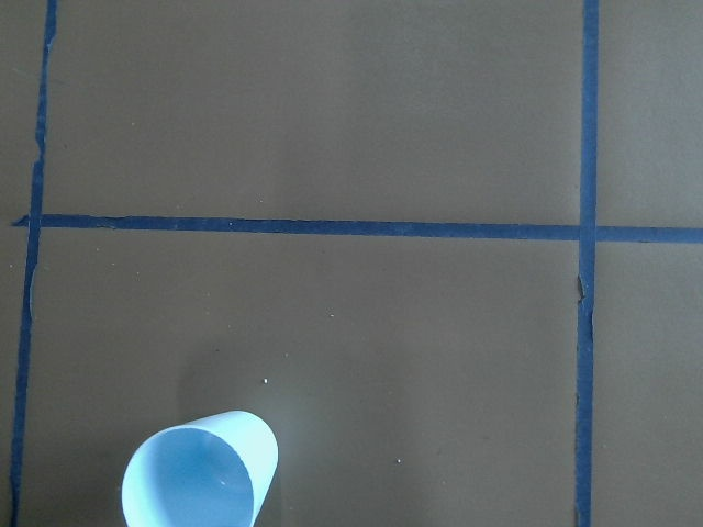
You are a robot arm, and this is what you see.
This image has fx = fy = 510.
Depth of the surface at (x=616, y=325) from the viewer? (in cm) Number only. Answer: 33.2
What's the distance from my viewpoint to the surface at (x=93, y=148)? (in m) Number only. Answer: 0.381
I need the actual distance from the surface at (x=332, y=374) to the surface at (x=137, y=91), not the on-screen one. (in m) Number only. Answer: 0.254
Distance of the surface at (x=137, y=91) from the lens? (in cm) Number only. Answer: 37.9
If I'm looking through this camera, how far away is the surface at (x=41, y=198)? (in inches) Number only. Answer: 15.1
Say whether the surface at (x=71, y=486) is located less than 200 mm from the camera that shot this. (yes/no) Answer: No.
